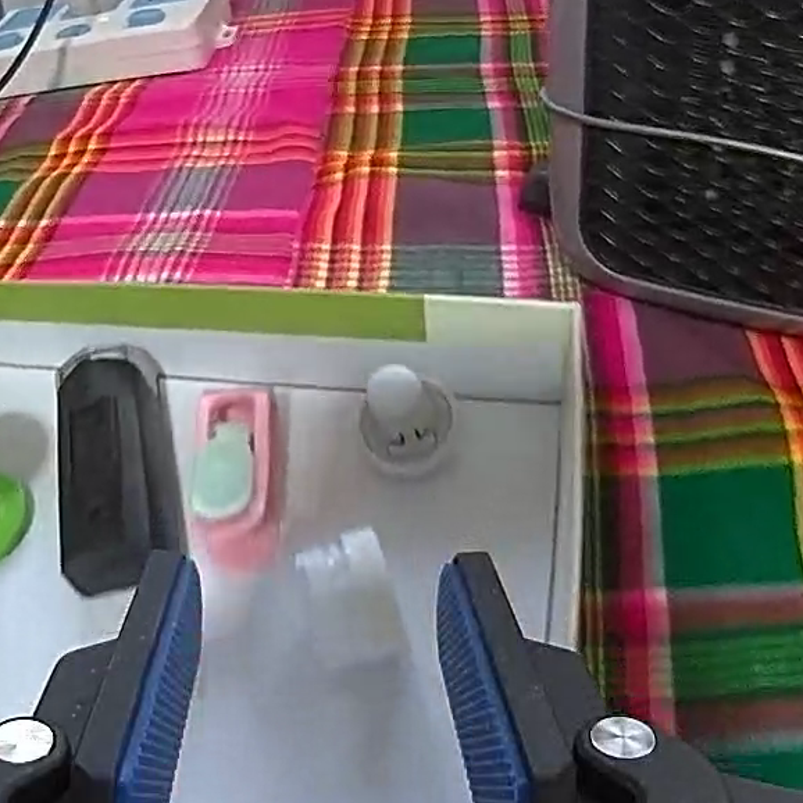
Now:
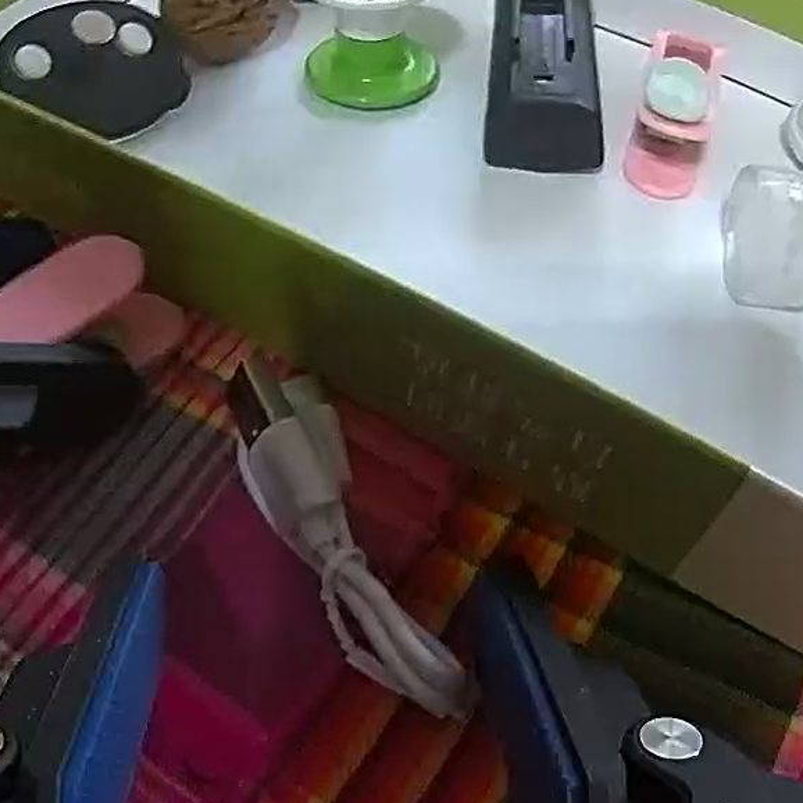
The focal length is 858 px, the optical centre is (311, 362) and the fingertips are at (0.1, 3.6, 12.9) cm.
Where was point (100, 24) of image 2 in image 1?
out of view
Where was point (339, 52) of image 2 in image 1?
out of view
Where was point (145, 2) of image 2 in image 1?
out of view
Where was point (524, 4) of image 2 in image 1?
[76, 422]
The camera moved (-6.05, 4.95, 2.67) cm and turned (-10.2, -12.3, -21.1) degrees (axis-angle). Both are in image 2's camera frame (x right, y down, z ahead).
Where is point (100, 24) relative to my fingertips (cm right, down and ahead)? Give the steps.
Same point in image 1: out of view, so can't triangulate
Depth ≈ 18.4 cm
Right of the camera ≈ -4.9 cm
Down from the camera ≈ -7.9 cm
Offset = (right, down, depth) - fingertips = (-4.9, -7.9, 18.4) - (0.1, 3.6, 12.9) = (-5.0, -11.5, 5.5) cm
If I closed now, would that point be between the fingertips? no
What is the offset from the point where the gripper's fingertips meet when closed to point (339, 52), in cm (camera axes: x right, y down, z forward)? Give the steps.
Same point in image 1: out of view, so can't triangulate
Depth ≈ 19.6 cm
Right of the camera ≈ 0.7 cm
Down from the camera ≈ -7.4 cm
Offset = (right, down, depth) - fingertips = (0.7, -7.4, 19.6) - (0.1, 3.6, 12.9) = (0.6, -11.0, 6.7) cm
If I closed now, would that point be between the fingertips? no
